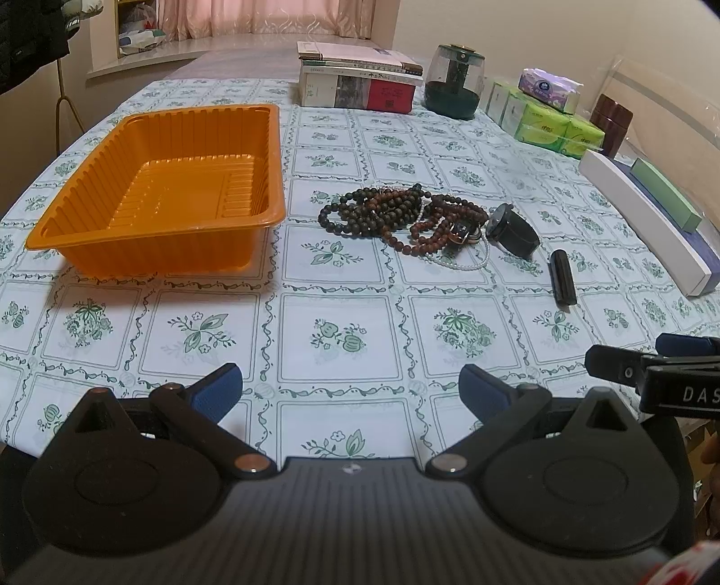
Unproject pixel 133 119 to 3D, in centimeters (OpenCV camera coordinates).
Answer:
(-27.6, -20.8, 31.9)

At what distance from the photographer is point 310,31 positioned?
164.4 centimetres

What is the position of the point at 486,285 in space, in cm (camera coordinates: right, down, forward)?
(12.2, 0.1, 28.6)

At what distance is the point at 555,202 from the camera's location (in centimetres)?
42.7

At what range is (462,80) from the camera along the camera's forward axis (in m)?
0.580

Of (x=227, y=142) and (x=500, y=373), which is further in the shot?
(x=227, y=142)

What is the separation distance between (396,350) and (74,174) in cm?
32.5

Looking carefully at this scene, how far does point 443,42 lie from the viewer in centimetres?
116.6

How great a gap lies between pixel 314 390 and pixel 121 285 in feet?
0.590

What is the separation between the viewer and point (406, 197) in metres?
0.333

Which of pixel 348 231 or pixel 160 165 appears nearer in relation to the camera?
pixel 348 231

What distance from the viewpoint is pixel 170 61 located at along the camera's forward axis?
108.2 centimetres

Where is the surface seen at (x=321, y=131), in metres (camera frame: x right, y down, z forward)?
(-0.046, -0.232, 0.472)

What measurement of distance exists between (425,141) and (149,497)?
0.543 metres

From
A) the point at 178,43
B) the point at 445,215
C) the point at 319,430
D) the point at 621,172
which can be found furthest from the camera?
the point at 178,43

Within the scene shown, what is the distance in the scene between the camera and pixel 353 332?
23.8 centimetres

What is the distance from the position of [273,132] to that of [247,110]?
0.083 meters

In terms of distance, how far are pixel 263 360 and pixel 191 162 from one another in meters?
0.291

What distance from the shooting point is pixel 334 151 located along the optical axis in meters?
0.427

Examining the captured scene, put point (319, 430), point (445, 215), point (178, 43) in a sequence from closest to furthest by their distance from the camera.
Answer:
point (319, 430), point (445, 215), point (178, 43)

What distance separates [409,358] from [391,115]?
51.1 centimetres

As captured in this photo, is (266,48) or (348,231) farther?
(266,48)

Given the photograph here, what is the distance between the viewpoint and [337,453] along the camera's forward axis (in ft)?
0.578
